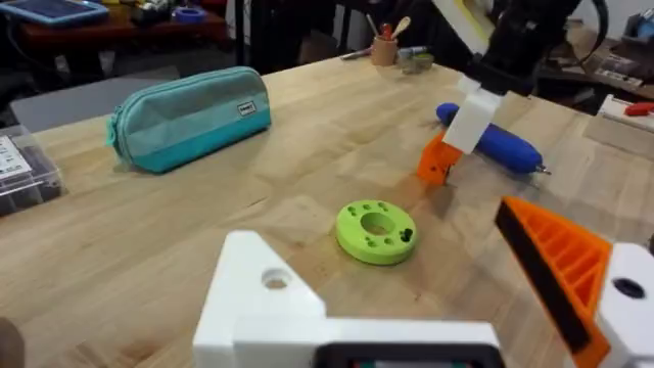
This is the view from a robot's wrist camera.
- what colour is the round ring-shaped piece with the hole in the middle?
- it's lime green.
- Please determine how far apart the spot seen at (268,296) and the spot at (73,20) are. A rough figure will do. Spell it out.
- one hundred fifty-four centimetres
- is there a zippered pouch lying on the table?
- yes, there is
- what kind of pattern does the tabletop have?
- it has a light wood grain pattern.
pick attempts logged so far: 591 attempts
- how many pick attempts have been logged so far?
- 591 attempts
